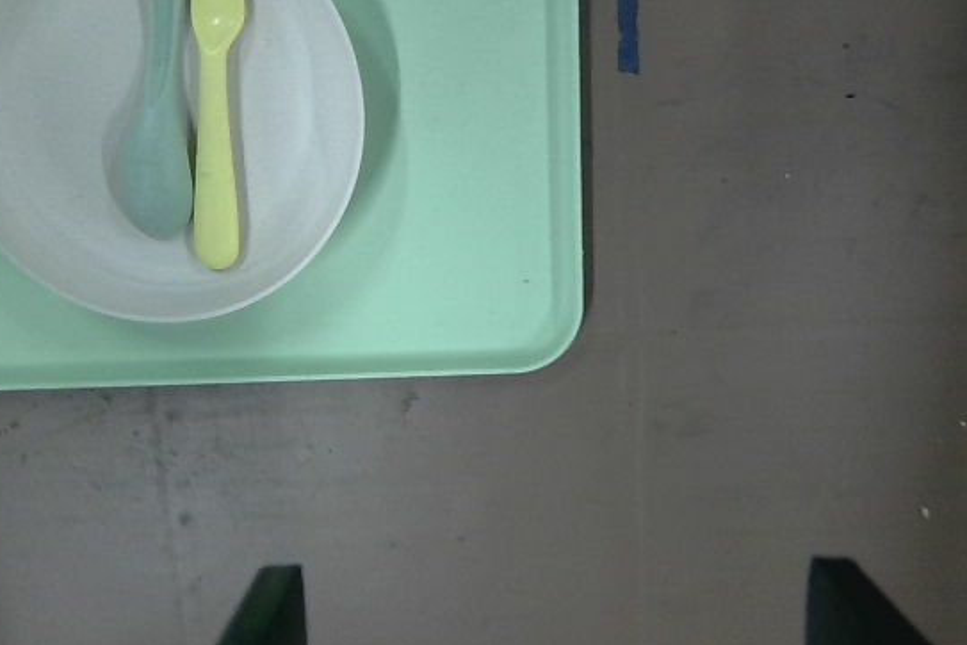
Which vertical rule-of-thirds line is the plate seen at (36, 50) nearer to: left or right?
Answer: left
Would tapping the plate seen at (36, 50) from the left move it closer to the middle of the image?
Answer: yes
